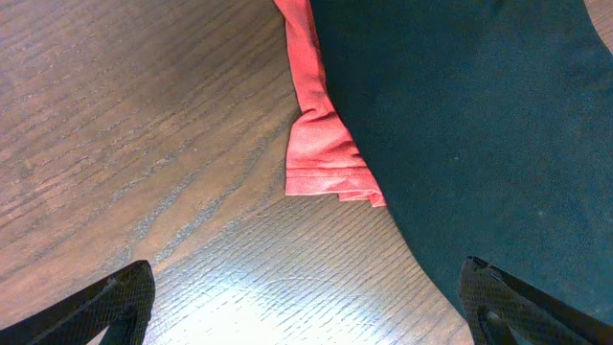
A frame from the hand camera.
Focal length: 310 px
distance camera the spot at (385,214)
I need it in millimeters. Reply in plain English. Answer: Somewhere near 233 mm.
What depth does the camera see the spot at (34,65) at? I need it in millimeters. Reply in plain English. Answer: Estimated at 199 mm.
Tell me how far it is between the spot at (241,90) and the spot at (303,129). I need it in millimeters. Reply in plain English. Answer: Close to 51 mm.
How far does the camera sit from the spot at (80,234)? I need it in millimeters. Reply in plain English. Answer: It's 203 mm away.
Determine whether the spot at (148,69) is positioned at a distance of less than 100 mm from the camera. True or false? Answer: false
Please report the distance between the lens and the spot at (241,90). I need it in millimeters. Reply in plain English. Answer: That's 218 mm.
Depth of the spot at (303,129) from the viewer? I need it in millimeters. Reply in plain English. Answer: I'd say 219 mm.
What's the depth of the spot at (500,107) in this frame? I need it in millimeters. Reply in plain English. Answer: Close to 243 mm.
